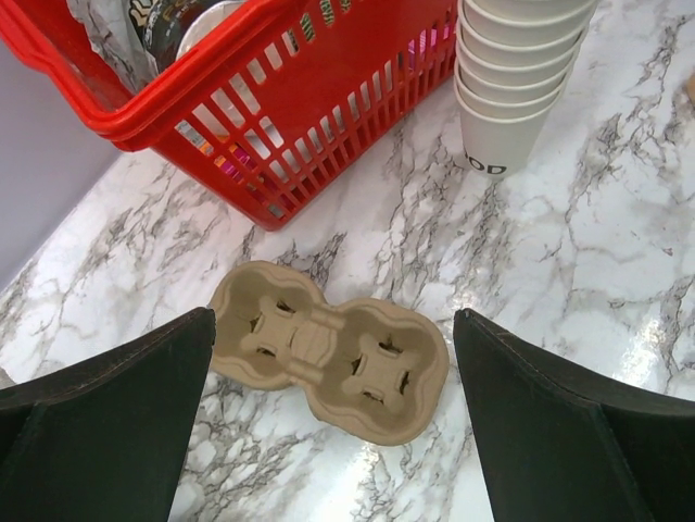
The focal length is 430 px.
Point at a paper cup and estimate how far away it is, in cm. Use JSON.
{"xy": [507, 32], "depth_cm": 26.4}
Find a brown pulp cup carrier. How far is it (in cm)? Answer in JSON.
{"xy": [367, 359], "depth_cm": 37.9}
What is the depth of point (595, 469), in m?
0.065
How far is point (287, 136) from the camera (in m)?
0.355
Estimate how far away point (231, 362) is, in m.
0.364
